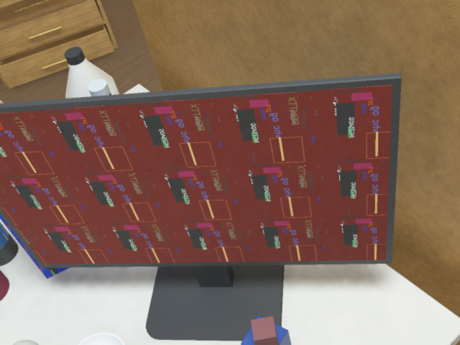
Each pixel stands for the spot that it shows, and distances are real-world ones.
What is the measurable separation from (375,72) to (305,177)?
0.596ft

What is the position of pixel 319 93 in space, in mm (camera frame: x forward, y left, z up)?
(601, -94, 84)

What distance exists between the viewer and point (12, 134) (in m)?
0.699

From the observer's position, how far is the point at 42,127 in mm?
684

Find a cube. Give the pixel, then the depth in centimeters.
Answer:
(264,331), 68.4 centimeters

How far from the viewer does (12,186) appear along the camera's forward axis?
0.777m

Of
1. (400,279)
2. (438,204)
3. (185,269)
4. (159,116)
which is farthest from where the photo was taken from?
(185,269)

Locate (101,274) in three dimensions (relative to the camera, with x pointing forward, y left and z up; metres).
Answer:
(1.016, 0.228, -0.181)

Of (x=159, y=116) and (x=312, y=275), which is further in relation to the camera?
(x=312, y=275)

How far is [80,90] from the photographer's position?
0.962 m

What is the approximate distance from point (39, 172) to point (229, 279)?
1.146 feet

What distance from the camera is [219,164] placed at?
701mm

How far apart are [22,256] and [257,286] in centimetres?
46.1

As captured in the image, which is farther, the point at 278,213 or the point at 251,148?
the point at 278,213

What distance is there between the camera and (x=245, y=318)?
0.896 metres

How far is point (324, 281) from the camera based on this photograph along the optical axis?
0.926 meters

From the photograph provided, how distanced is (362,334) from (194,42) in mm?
639

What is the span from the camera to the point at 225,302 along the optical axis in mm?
922
